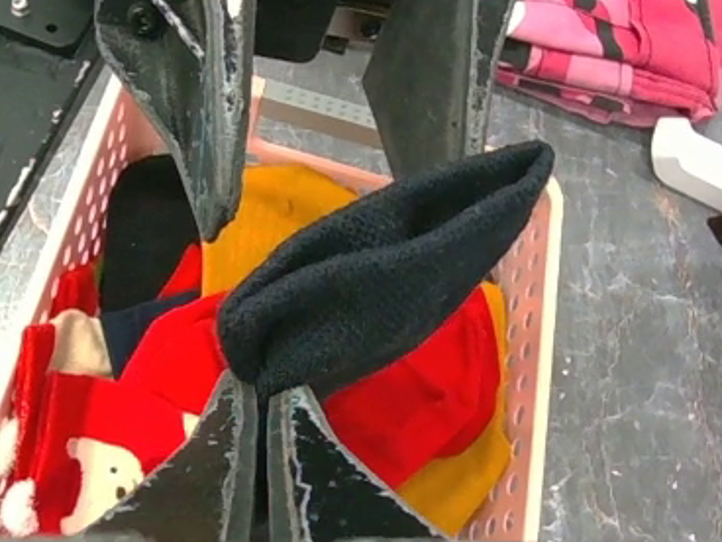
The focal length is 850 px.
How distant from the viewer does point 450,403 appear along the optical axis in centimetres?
34.4

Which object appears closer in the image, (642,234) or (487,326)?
(487,326)

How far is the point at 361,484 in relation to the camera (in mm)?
93

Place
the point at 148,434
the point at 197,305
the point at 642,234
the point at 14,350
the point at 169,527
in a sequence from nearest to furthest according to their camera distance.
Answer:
the point at 169,527, the point at 14,350, the point at 148,434, the point at 197,305, the point at 642,234

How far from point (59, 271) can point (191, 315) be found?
0.189 feet

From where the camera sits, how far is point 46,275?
1.037 feet

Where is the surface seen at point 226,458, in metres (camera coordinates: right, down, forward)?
(-0.016, 0.022, 0.100)

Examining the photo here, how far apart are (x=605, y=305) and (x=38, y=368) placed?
31.1 centimetres

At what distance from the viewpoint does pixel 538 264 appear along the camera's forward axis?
0.392 meters

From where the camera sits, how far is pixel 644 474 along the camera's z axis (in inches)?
17.52

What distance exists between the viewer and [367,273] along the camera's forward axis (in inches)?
5.08

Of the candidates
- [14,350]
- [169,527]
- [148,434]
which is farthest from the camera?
[148,434]

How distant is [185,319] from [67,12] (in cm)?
21.4

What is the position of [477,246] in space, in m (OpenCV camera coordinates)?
(0.019, -0.004, 0.142)

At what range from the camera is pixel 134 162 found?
409 millimetres

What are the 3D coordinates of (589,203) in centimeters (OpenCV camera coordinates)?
(13.1, -3.9, 51.1)

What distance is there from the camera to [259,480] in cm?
10.3

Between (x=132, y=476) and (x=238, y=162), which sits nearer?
(x=238, y=162)

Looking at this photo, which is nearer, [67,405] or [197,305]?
[67,405]

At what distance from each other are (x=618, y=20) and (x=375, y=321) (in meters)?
0.456

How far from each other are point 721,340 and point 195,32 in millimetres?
403

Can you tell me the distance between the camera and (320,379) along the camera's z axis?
135mm

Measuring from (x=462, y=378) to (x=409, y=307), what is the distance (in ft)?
0.729
